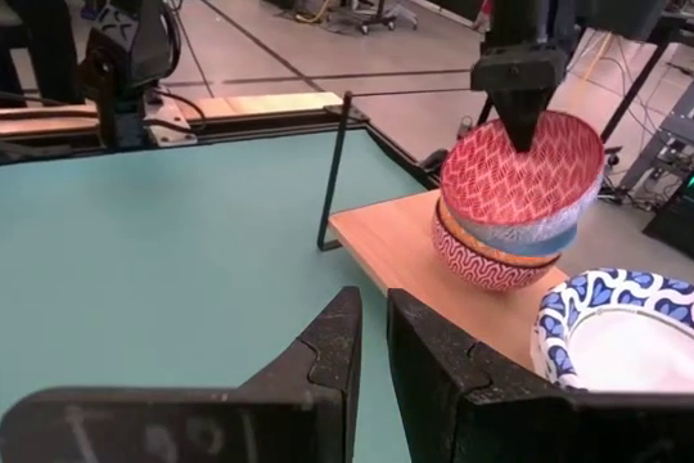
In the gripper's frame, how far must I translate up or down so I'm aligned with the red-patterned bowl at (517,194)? Down 3.7 centimetres.
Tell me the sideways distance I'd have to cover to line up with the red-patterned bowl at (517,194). Right 14.2 centimetres.
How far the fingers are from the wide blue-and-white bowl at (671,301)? 34.7 centimetres.
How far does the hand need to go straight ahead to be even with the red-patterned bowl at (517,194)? 24.6 centimetres.
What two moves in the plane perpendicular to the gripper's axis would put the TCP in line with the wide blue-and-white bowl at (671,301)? Right 26.0 centimetres, down 11.3 centimetres.
